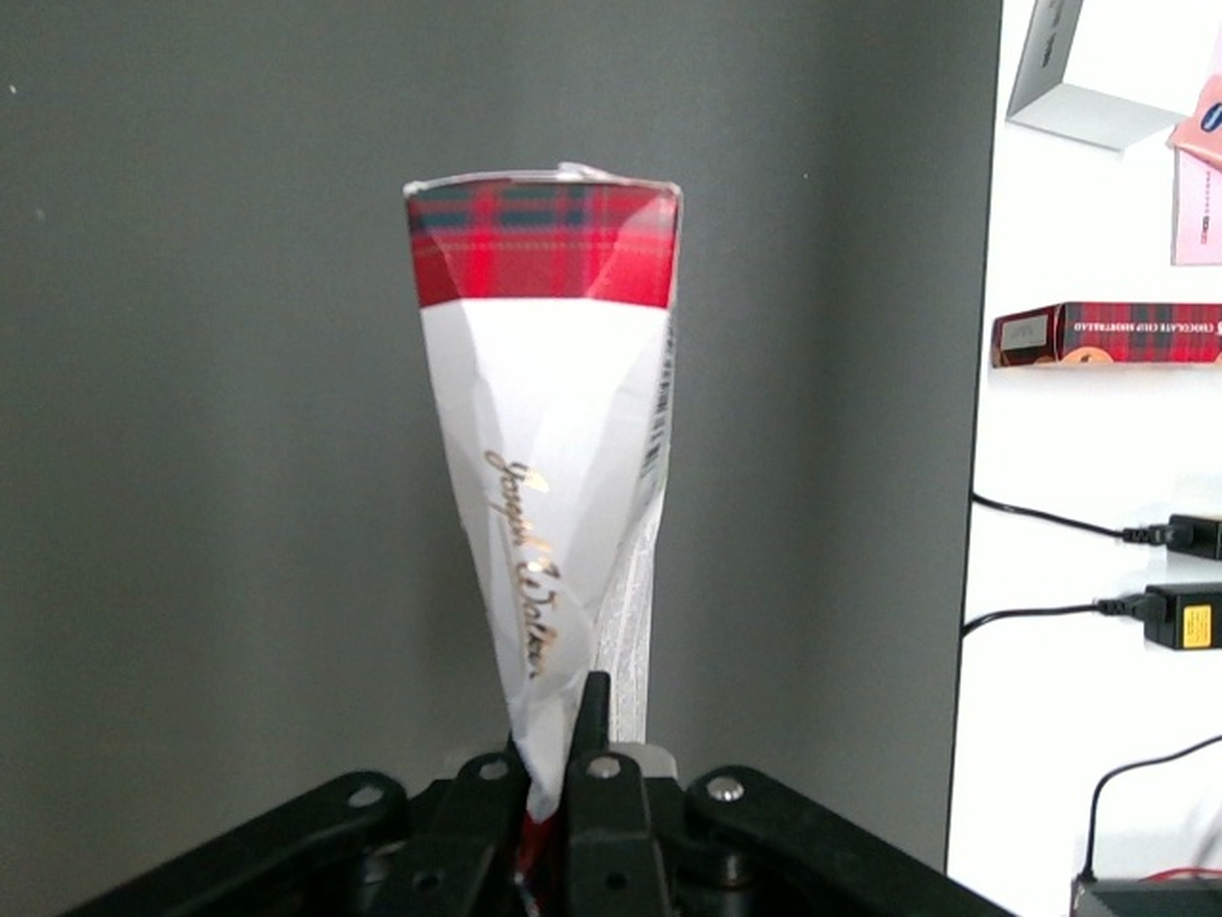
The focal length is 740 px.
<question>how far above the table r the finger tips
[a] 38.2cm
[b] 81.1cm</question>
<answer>a</answer>
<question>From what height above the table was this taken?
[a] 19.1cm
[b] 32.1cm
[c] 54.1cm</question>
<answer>c</answer>
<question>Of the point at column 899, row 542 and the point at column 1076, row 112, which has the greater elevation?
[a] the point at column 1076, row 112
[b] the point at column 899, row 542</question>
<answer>a</answer>
